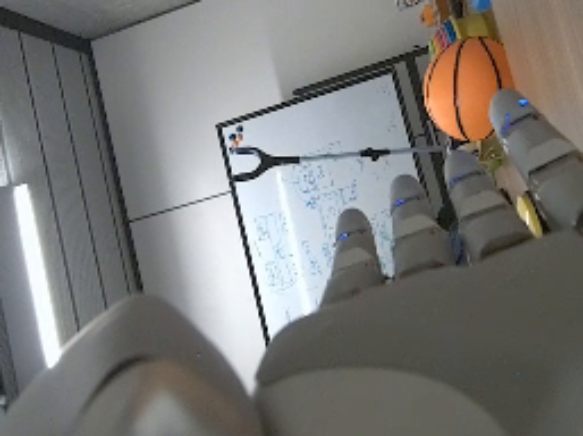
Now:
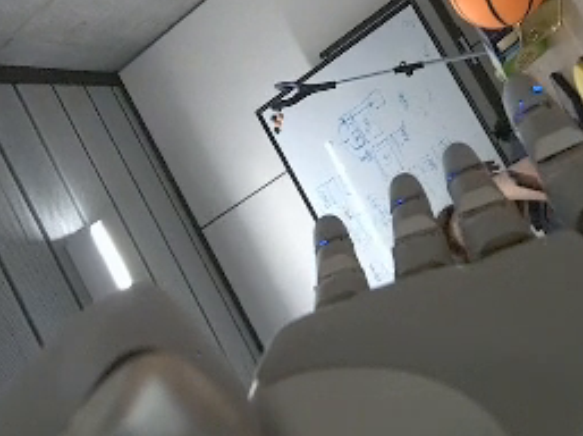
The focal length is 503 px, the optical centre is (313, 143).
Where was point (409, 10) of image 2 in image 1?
[388, 78]
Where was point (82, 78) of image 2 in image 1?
[53, 35]
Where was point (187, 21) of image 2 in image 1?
[174, 15]
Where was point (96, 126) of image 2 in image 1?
[52, 87]
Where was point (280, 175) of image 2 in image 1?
[223, 194]
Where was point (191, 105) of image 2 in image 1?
[155, 98]
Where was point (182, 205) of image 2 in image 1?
[117, 193]
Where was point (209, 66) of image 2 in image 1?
[184, 66]
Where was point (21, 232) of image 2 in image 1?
out of view
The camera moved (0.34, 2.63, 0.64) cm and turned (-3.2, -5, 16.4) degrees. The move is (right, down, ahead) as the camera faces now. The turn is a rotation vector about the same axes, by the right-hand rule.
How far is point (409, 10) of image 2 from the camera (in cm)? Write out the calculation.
Same point in image 1: (388, 78)
Lens distortion: small, but non-square pixels can throw off triangulation
Depth by eye ~ 196.0 cm
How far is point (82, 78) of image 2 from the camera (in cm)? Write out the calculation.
Same point in image 1: (53, 35)
Lens distortion: small, but non-square pixels can throw off triangulation
Depth by eye ~ 239.5 cm
